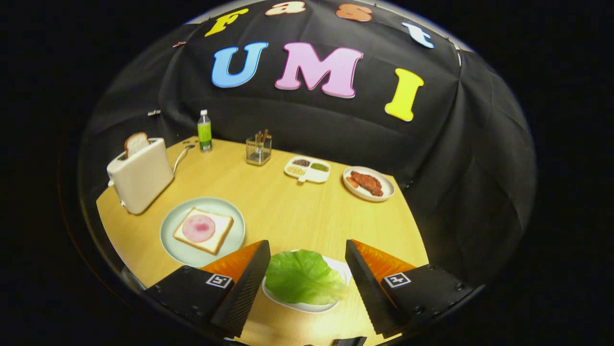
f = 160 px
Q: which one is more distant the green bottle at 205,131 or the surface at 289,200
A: The green bottle at 205,131, by depth.
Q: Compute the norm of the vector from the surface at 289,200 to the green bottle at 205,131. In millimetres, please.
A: ~515 mm
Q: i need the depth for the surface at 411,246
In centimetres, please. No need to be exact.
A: Looks like 31 cm.
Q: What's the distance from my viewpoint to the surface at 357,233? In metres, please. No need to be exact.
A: I'd estimate 0.34 m.
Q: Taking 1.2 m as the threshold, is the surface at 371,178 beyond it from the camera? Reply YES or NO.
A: NO.
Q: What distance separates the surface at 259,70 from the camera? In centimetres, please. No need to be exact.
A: 54 cm or so.
